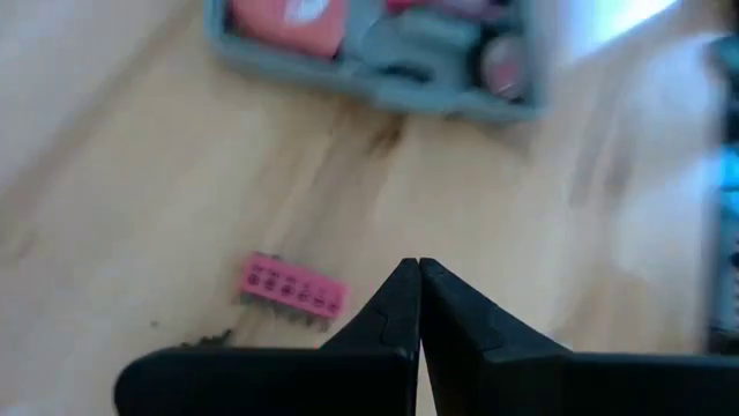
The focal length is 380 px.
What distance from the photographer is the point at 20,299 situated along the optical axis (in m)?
0.141

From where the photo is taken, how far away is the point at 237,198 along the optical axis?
0.179m

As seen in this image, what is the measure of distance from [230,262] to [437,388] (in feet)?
0.400

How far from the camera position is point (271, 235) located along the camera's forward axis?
0.181m

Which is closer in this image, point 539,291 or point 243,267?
point 243,267

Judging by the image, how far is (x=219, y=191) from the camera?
0.579 feet

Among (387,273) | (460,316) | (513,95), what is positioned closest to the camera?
(460,316)

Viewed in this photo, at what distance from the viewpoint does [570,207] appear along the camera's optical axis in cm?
26.0

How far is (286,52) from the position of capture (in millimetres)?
193

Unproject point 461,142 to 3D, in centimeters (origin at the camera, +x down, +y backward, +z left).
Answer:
(-4.4, -23.7, -5.6)

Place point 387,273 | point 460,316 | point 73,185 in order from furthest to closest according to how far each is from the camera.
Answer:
point 387,273
point 73,185
point 460,316

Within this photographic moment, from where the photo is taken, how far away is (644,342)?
25.8 cm

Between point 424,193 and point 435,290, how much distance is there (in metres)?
0.142

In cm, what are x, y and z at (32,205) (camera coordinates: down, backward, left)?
(-0.3, -14.9, 13.7)

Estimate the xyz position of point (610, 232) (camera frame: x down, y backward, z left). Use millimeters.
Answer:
(15, -269, -172)

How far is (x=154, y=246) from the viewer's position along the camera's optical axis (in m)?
0.161

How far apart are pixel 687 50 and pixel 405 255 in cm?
37.0

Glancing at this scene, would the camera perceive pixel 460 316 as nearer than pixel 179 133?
Yes

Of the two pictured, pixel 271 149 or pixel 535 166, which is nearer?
pixel 271 149

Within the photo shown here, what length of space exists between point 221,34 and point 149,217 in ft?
0.312

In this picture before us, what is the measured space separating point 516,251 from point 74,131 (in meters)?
0.239

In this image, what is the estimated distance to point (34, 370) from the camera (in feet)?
0.453

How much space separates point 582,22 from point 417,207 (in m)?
0.237
